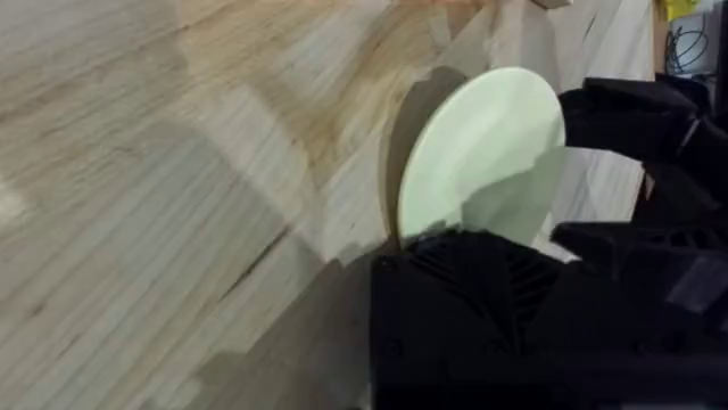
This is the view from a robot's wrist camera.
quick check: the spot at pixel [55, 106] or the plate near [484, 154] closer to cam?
the spot at pixel [55, 106]
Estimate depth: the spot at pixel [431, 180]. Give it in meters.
approx. 0.186 m
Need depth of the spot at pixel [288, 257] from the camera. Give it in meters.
approx. 0.143 m
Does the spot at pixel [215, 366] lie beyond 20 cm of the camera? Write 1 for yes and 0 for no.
0
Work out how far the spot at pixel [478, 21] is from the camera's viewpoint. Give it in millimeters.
approx. 232 mm
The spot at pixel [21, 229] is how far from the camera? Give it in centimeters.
approx. 8.9 cm
